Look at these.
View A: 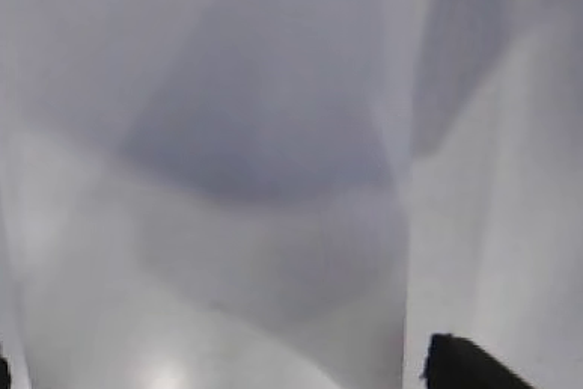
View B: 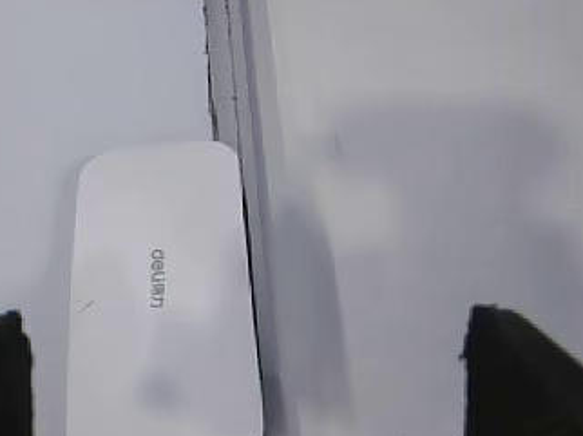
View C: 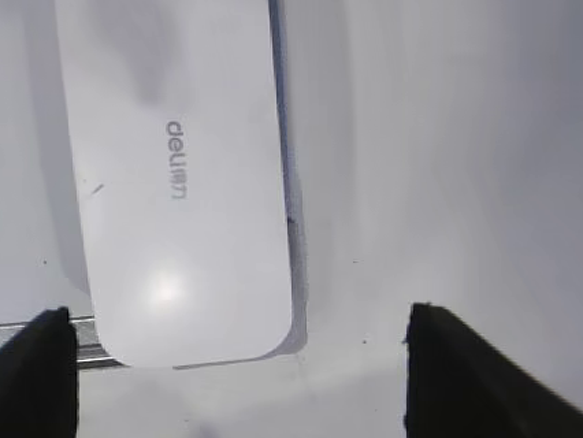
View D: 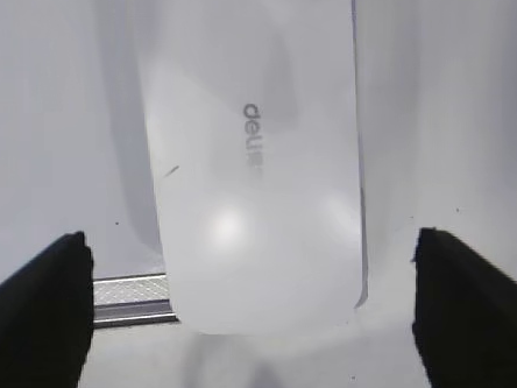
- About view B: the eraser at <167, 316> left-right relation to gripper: left
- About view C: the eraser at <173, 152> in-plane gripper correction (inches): left by 0.7; up by 0.2
